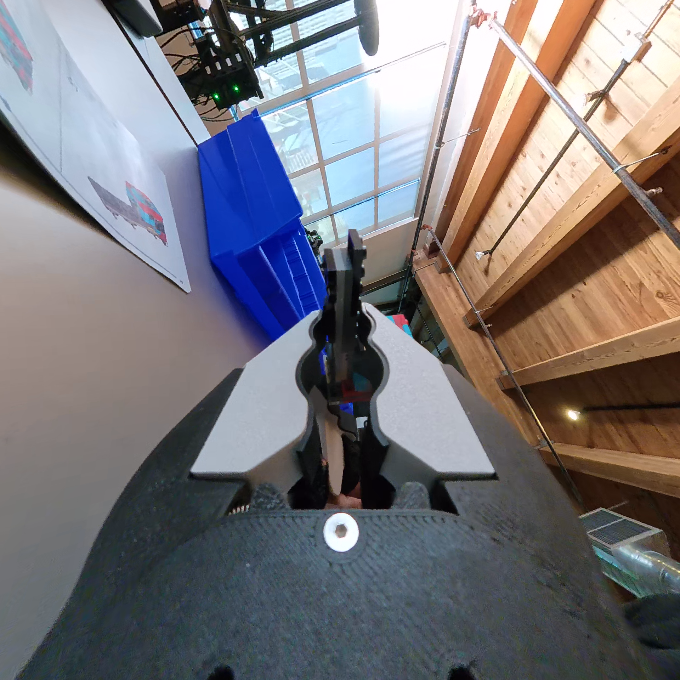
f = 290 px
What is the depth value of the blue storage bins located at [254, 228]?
11.1 in
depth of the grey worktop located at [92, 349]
4.5 in
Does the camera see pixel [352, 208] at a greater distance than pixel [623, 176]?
Yes
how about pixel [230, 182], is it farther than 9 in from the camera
Yes
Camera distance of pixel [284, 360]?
3.8 in
